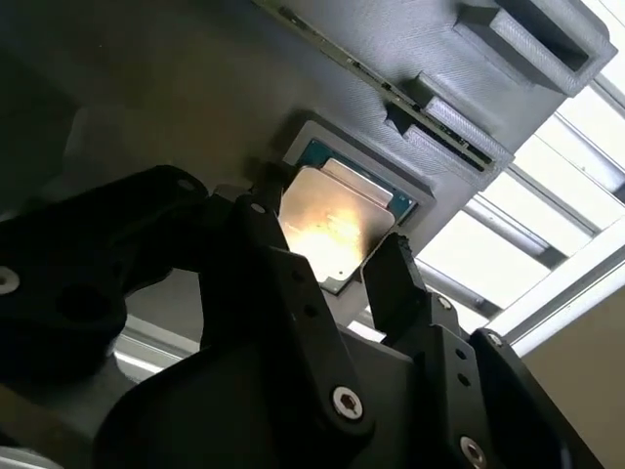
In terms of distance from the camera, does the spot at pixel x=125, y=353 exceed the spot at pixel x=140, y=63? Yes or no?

yes

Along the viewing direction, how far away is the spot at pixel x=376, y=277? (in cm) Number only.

14.6

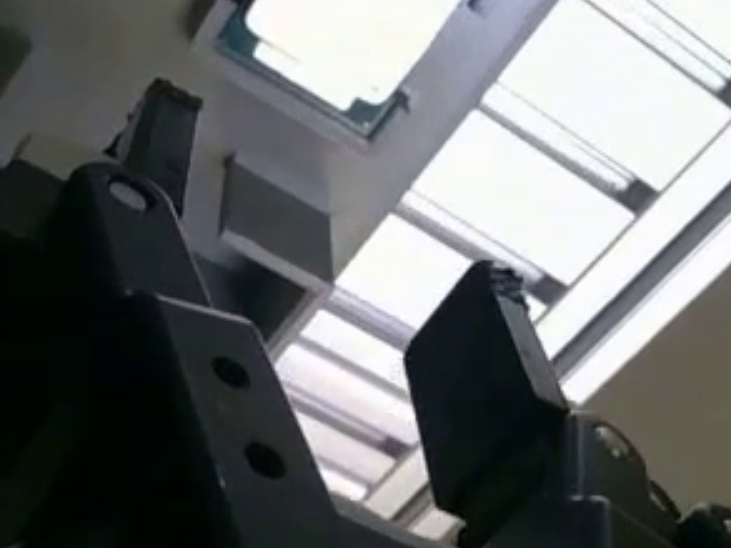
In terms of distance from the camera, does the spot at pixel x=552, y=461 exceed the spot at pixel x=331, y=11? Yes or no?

no

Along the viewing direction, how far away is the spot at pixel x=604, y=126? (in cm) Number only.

28.3

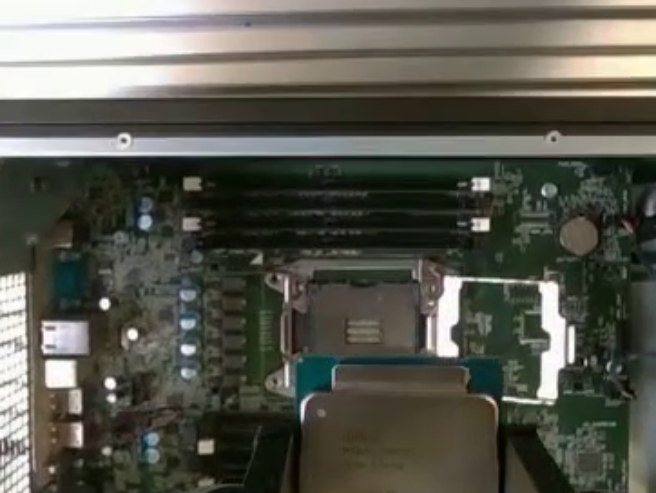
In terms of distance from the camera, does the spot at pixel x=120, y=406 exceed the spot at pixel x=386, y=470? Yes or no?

yes

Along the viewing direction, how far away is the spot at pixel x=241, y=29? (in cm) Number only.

22.6

